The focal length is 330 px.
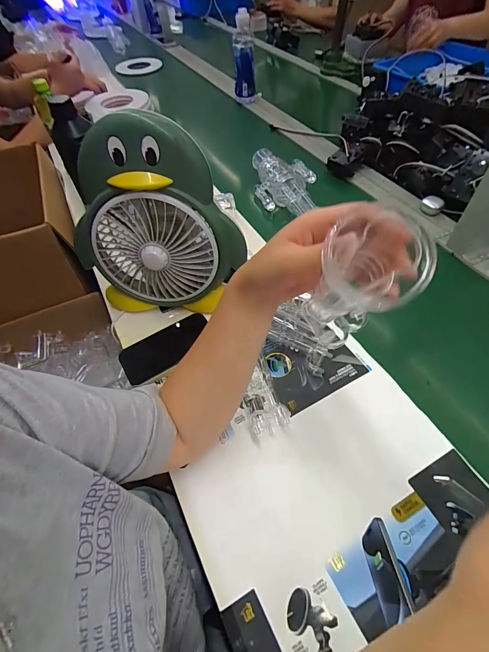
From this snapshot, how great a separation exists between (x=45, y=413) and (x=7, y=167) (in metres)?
0.929

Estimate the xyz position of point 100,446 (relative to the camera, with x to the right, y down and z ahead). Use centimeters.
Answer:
(-13.1, 11.0, 30.2)

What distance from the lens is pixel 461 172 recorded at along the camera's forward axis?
0.701m

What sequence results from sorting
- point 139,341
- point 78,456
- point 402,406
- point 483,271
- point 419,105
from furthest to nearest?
point 419,105
point 483,271
point 139,341
point 402,406
point 78,456

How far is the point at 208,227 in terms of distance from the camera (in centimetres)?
46.4

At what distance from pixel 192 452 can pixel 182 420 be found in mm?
42

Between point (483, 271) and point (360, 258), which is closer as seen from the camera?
point (360, 258)

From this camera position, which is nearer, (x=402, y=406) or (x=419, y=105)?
(x=402, y=406)

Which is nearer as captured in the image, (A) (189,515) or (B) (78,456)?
(B) (78,456)

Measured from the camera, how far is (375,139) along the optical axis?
819 millimetres

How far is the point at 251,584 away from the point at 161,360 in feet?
1.052

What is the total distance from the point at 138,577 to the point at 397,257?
34.7cm

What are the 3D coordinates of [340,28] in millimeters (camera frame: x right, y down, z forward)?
(371, -1153, 1283)

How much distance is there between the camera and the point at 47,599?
0.238 metres

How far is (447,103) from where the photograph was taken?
716mm

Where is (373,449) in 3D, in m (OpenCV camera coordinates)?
(0.168, 0.161, 0.432)

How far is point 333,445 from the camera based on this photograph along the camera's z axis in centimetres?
44.0

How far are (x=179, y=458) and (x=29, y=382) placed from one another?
0.189 m

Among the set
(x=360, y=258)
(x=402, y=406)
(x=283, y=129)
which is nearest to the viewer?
(x=360, y=258)

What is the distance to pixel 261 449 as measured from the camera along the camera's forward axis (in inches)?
17.25

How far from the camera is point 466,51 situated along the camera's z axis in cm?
110.0

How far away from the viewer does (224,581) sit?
355mm

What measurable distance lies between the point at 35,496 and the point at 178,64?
1.839m
